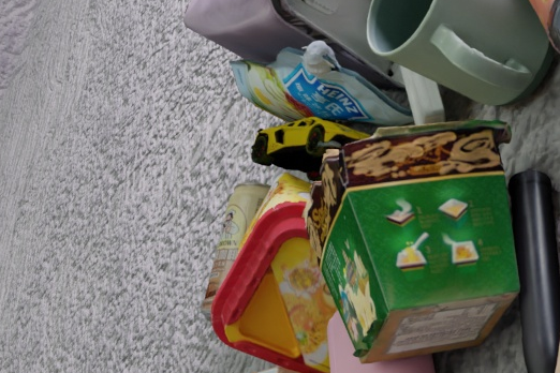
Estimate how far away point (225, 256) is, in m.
0.817
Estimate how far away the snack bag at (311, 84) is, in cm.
80.8
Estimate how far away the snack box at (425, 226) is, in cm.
58.7
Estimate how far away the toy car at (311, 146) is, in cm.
80.1
